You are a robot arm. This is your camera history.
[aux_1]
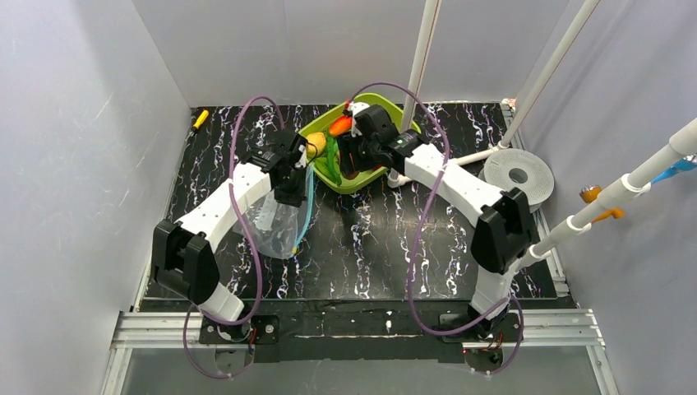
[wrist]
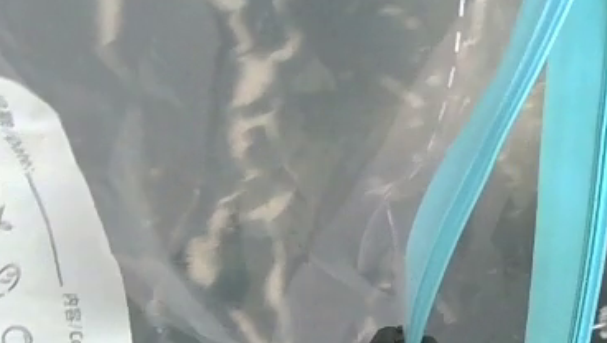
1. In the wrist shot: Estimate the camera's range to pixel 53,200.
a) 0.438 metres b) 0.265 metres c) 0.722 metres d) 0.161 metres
b
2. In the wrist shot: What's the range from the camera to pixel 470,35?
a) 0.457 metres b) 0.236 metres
b
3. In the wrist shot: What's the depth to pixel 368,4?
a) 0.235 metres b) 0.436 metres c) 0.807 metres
a
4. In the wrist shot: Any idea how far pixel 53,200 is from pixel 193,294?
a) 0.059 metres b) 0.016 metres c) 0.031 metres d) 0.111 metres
a
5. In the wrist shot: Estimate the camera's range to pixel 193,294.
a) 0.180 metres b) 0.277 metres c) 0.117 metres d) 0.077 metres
b
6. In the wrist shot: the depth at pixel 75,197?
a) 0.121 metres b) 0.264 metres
b
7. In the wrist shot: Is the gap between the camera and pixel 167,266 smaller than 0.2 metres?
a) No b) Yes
a
